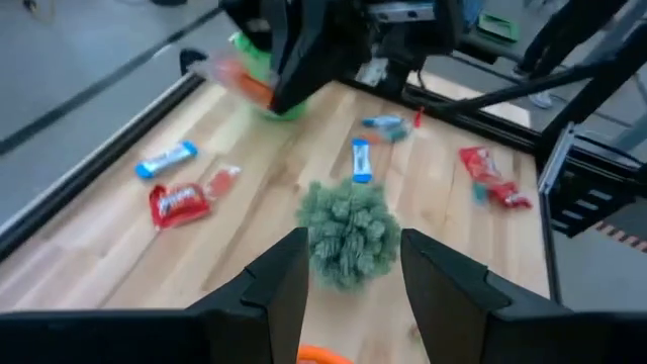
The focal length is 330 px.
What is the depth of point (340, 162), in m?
0.61
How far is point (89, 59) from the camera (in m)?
1.91
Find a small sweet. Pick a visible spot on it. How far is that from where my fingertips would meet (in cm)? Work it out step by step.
Where the fingertips would meet: pixel (356, 242), depth ≈ 11.0 cm
Small sweet: pixel (149, 167), depth ≈ 50.4 cm
Forward = object depth - fingertip depth = 50.4 - 11.0 = 39.4 cm
Right of the fingertips ≈ -28.5 cm
Down from the fingertips ≈ -4.7 cm
Straight-line distance = sqrt(forward^2 + right^2 + down^2) = sqrt(39.4^2 + (-28.5)^2 + (-4.7)^2) = 48.9 cm
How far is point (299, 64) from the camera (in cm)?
21.1
